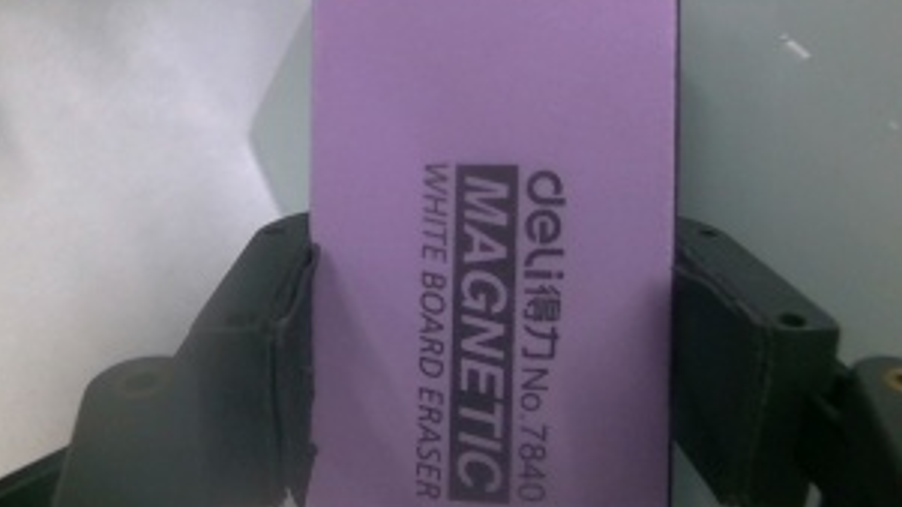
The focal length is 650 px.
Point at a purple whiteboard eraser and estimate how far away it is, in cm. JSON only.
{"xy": [492, 115], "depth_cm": 8.4}
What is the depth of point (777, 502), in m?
0.071
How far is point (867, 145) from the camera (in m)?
0.094
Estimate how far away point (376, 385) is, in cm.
8.8
